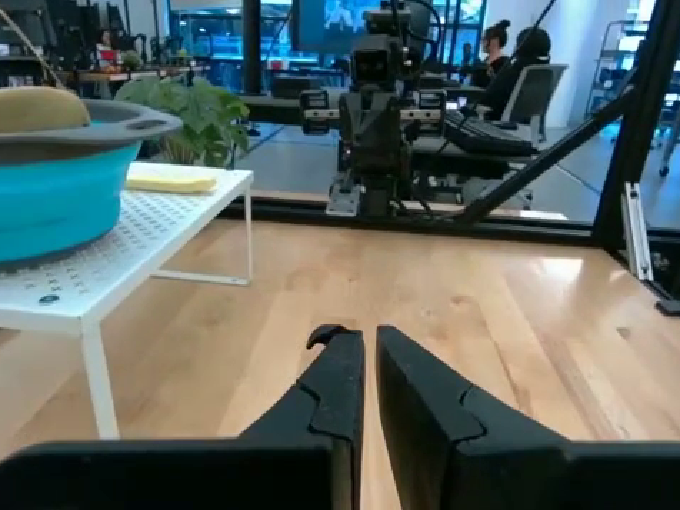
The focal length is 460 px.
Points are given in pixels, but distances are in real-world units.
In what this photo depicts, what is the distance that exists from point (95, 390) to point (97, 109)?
219mm

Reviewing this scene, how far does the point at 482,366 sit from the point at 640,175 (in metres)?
0.464

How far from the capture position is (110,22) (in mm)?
4193

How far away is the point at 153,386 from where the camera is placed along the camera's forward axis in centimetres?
37.7

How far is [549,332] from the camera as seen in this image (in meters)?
0.496

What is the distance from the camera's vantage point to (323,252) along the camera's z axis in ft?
2.175

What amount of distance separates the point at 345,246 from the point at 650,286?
0.410m

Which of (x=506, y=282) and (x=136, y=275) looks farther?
(x=506, y=282)

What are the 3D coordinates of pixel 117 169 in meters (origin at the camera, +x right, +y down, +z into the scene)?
(-0.133, -0.051, 0.270)

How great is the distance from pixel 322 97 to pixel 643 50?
448mm

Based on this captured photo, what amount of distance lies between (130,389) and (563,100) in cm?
497.6

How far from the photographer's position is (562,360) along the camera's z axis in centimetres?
45.0

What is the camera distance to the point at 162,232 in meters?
0.326

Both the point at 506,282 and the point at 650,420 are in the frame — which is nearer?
the point at 650,420

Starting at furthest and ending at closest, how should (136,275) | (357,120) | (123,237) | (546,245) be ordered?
1. (546,245)
2. (357,120)
3. (123,237)
4. (136,275)

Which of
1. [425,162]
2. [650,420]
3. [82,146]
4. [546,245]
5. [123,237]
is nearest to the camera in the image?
[82,146]

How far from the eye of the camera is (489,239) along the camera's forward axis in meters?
0.742

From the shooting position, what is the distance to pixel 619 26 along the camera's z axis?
4174 mm

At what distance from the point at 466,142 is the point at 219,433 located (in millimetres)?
936

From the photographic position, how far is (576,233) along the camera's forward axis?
745mm

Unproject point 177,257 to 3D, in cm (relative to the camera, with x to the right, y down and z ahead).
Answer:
(-21.8, 0.4, 61.3)

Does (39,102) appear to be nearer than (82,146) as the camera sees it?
No

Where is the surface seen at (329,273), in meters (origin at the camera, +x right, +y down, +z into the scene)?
(-0.015, 0.024, 0.599)
